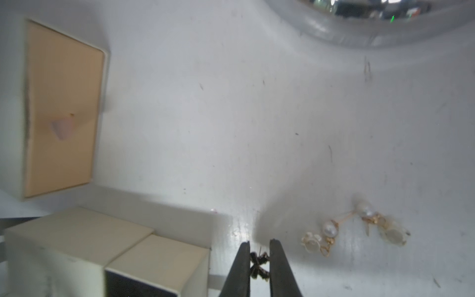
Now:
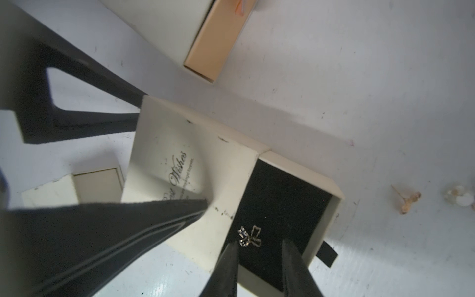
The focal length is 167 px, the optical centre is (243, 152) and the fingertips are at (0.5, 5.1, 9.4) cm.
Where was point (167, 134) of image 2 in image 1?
[31, 260]
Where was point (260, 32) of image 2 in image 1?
[114, 130]
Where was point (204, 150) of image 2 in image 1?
[61, 272]
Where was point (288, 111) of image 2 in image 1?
[157, 193]
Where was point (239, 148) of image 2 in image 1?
[85, 265]
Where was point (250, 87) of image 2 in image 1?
[122, 179]
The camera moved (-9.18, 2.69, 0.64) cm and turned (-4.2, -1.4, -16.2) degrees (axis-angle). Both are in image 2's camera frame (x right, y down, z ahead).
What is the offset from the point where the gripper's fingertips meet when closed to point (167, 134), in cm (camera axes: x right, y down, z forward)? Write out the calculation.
Same point in image 1: (31, 260)
Lens distortion: small
With the camera's turn undone = (31, 260) rotated by (4.2, 1.4, 16.2) degrees = (29, 183)
Disparity in x = 29 − 167 = -138 px
Pixels from centre = 29 − 243 = -214 px
Depth = (focal length × move right − pixels from centre × move ahead) ÷ disparity = (167 × (-9.18) − (-214) × 0.64) ÷ (-138) = (-1533.06 − (-136.96)) ÷ (-138) = -1396.1 ÷ (-138) = 10.1 cm
Right of the camera = (x − centre x) × depth ÷ focal length = (167 − 243) × 10.1 ÷ 167 = -4.6 cm
Down from the camera = (y − centre y) × depth ÷ focal length = (134 − 152) × 10.1 ÷ 167 = -1.1 cm
From the fingertips = (right, down, depth) − fingertips = (-4.6, -1.1, 10.1) − (0.5, 5.1, 9.4) = (-5.1, -6.2, 0.7) cm
If I closed now, would that point be between the fingertips? no
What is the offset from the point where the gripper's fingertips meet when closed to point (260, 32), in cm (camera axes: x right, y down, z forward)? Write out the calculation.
Same point in image 1: (114, 130)
Lens distortion: small
With the camera's turn undone = (114, 130) rotated by (4.2, 1.4, 16.2) degrees = (131, 83)
Disparity in x = 131 − 260 = -129 px
Pixels from centre = 131 − 243 = -112 px
Depth = (focal length × move right − pixels from centre × move ahead) ÷ disparity = (167 × (-9.18) − (-112) × 0.64) ÷ (-129) = (-1533.06 − (-71.68)) ÷ (-129) = -1461.38 ÷ (-129) = 11.3 cm
Right of the camera ≈ 1.1 cm
Down from the camera ≈ -7.6 cm
From the fingertips = (right, down, depth) − fingertips = (1.1, -7.6, 11.3) − (0.5, 5.1, 9.4) = (0.6, -12.7, 1.9) cm
If I closed now, would that point be between the fingertips? no
